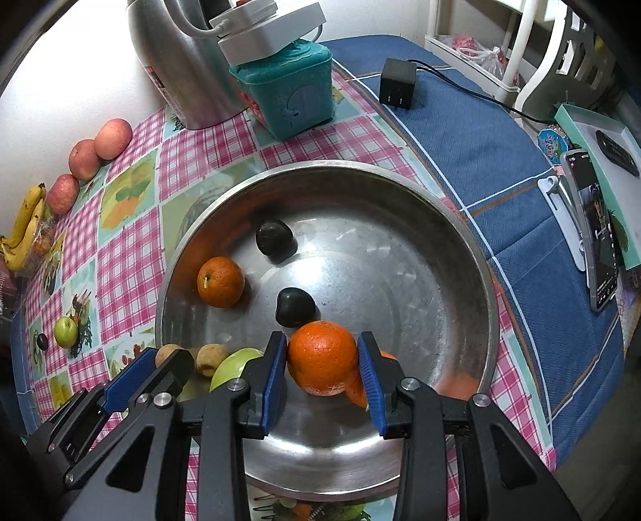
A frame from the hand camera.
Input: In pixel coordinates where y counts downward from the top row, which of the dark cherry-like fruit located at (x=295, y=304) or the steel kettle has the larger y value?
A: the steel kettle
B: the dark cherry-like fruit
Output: B
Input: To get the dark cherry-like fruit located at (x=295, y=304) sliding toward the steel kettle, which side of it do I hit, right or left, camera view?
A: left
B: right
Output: B
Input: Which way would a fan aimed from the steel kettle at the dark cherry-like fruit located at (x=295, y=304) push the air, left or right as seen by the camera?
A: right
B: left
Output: A
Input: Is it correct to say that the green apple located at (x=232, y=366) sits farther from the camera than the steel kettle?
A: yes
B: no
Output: B
